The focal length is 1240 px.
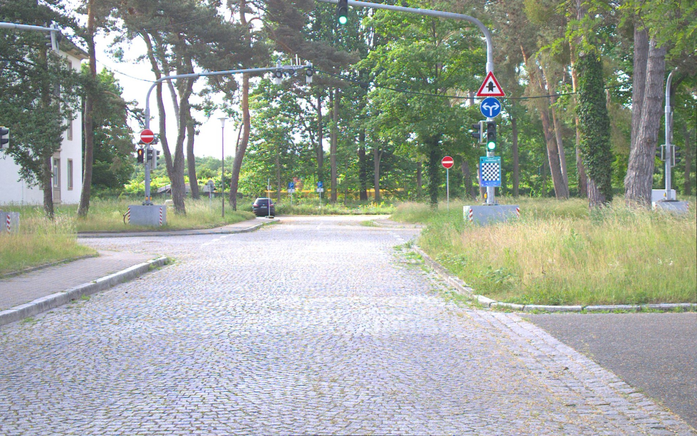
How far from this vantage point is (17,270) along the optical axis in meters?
21.9

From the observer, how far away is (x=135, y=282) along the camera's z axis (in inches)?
911

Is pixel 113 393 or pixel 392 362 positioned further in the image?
pixel 392 362

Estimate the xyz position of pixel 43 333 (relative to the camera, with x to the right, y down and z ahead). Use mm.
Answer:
(-3406, 1335, 13985)

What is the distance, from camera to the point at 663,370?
10.7m

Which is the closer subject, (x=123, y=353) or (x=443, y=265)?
(x=123, y=353)

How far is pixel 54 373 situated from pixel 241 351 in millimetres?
1871

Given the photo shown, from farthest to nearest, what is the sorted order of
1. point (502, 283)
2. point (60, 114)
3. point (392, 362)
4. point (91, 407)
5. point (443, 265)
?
point (60, 114) > point (443, 265) > point (502, 283) > point (392, 362) > point (91, 407)

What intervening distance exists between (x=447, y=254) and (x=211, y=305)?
1174cm

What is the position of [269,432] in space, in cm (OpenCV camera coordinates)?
(-48, 137, 782)

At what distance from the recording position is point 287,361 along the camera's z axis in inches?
438

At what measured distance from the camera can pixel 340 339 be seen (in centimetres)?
1276

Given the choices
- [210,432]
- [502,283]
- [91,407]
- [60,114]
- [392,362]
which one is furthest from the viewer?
[60,114]

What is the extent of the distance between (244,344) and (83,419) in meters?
4.06

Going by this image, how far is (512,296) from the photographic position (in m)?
17.9

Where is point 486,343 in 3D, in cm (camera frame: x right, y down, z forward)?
(143, 132, 1268)

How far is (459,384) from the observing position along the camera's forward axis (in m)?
9.99

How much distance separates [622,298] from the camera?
16501mm

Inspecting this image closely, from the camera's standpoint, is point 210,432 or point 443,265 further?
point 443,265

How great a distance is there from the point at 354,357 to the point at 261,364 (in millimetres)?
959

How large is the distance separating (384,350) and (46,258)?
13992 millimetres

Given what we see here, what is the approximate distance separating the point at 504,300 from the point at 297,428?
33.5 feet

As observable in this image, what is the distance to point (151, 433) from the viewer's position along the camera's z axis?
25.8 ft
